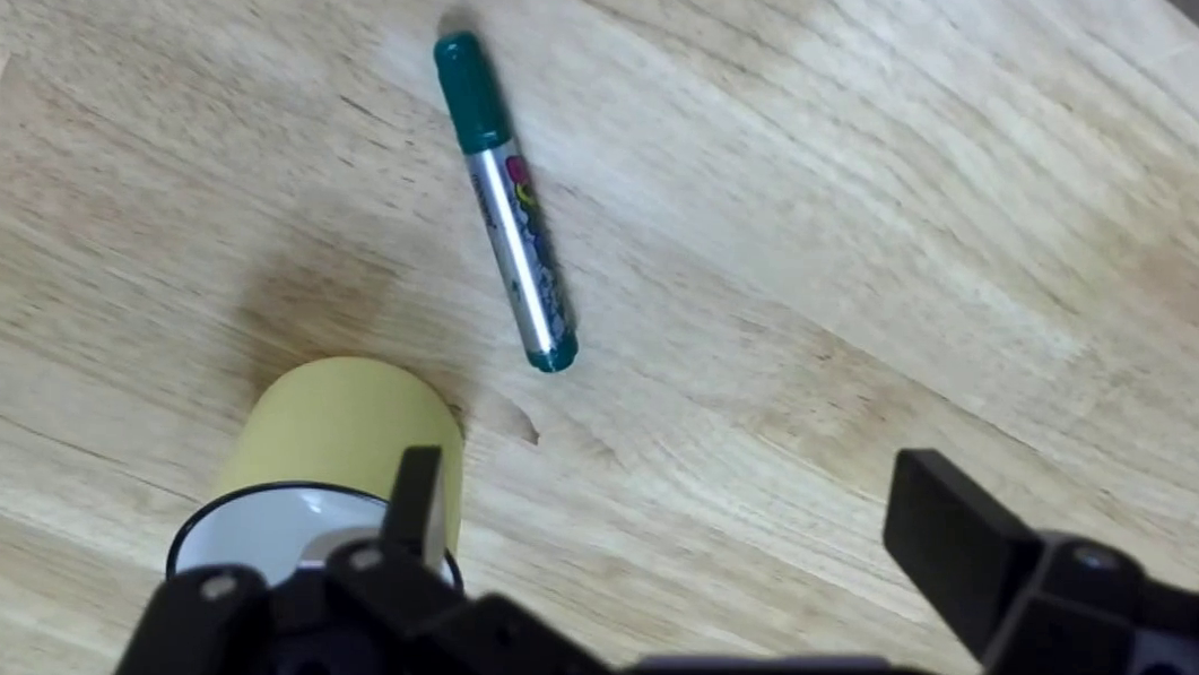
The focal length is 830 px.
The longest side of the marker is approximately 0.12 m.
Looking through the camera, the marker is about 0.27 m away.
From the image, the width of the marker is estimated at 0.02 m.
